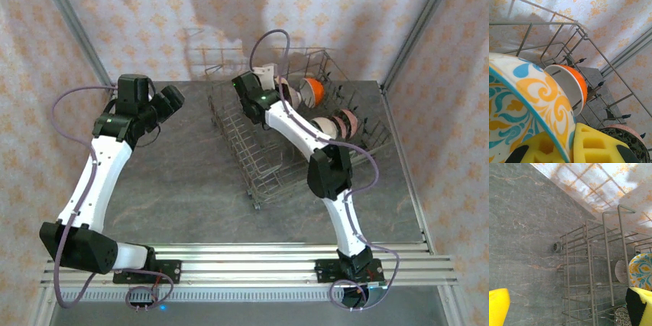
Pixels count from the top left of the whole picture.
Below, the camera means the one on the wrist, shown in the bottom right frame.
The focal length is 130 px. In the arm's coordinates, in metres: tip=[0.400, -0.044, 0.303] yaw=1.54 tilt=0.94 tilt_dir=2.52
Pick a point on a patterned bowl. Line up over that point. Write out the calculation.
Patterned bowl: pixel (650, 270)
Going straight down, the gripper lands at: (495, 288)
Gap right in the image ≈ 0.380 m
Gap up in the image ≈ 0.045 m
Image right, in the arm's axes = (cos(yaw), sin(yaw)) = (cos(1.54), sin(1.54)) = (0.031, 1.000)
Image up, in the arm's axes = (-sin(yaw), cos(yaw)) = (-1.000, 0.031)
Move = gap right · image right + gap up · image up = 0.380 · (0.031, 1.000) + 0.045 · (-1.000, 0.031) = (-0.033, 0.381) m
New position = tip + move = (0.400, -0.044) + (-0.033, 0.381) = (0.367, 0.337) m
Length of the move = √((-0.033)² + 0.381²) = 0.382 m
Lined up before the move (within 0.02 m)? 0.382 ≥ 0.02, so no
